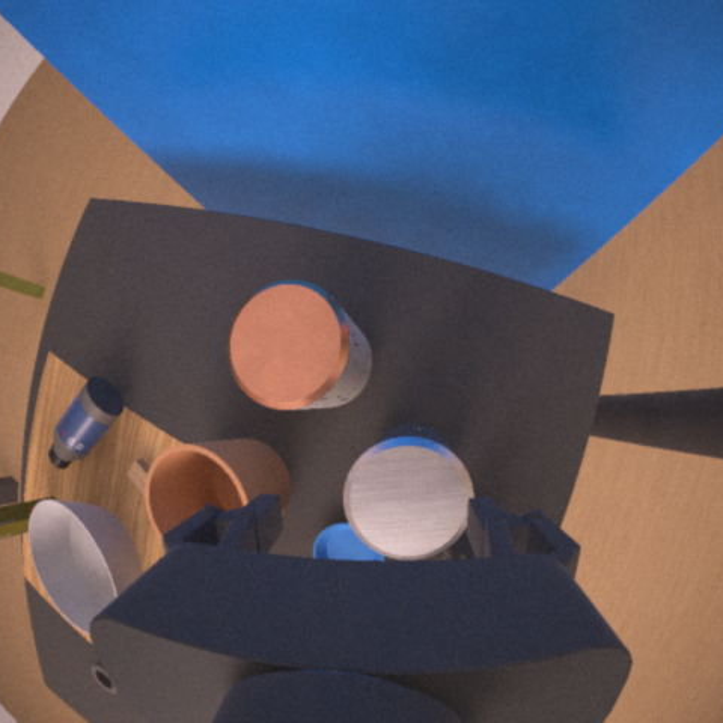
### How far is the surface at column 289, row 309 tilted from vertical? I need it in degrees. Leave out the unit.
90

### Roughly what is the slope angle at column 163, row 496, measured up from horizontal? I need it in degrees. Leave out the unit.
89

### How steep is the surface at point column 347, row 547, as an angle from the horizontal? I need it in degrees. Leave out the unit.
0

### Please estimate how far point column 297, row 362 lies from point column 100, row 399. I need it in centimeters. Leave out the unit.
24.7

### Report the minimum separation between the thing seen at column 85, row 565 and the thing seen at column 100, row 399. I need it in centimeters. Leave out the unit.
3.6

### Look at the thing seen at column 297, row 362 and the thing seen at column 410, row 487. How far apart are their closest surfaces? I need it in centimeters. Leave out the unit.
3.7

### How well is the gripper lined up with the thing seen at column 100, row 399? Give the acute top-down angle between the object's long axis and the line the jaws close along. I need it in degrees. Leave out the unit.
39

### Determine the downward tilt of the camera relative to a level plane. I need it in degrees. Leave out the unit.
80

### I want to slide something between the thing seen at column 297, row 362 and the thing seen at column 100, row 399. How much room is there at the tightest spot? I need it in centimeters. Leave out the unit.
18.3

